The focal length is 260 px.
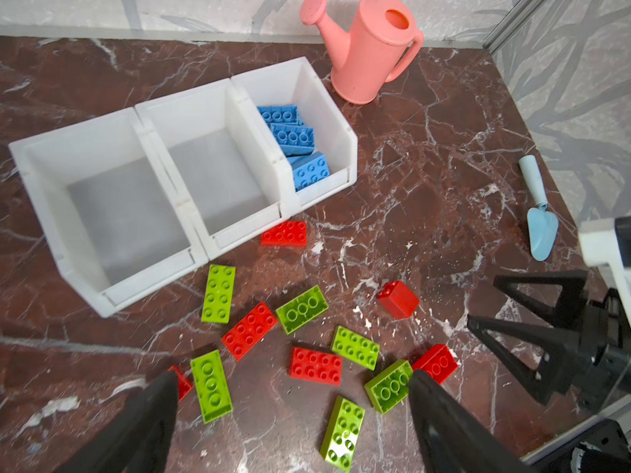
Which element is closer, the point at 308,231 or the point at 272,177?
the point at 272,177

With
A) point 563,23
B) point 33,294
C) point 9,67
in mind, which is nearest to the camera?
point 33,294

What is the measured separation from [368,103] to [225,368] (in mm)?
477

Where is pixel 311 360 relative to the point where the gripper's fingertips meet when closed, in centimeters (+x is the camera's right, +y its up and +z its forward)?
(0.3, -9.2, 23.5)

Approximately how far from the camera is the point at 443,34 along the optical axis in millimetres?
658

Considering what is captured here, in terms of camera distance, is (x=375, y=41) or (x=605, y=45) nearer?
(x=375, y=41)

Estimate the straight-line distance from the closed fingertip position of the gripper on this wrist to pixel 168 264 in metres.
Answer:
0.247

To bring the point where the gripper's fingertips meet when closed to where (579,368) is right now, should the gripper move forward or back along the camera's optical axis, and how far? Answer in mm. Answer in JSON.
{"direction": "forward", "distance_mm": 127}

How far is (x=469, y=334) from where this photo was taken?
0.435 meters

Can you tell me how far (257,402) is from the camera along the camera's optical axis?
1.032 feet

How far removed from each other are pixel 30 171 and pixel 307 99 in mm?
344

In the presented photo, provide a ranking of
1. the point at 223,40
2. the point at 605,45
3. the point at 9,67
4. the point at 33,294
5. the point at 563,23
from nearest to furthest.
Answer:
the point at 33,294 < the point at 9,67 < the point at 223,40 < the point at 605,45 < the point at 563,23

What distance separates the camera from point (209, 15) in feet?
1.453

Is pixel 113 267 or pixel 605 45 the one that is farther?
pixel 605 45

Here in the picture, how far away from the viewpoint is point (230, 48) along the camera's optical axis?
44.6cm

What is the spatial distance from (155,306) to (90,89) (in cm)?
30.9

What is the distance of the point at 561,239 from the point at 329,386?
53.8 centimetres

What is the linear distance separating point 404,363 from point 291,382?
0.151 m

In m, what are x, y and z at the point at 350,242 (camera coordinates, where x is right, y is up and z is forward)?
(0.052, -0.008, 0.415)

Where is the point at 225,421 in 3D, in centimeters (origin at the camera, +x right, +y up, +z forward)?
(-10.5, -20.0, 29.9)

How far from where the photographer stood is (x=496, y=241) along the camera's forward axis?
508 mm

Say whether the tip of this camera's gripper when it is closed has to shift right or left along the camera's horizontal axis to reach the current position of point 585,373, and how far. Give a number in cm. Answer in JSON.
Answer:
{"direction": "right", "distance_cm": 22.3}

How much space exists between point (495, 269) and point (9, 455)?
2.212 ft

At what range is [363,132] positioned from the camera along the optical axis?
1.593 ft

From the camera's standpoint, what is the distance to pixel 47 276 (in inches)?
10.99

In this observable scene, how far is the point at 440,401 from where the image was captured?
0.079m

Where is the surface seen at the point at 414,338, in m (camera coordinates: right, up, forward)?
(0.143, -0.139, 0.403)
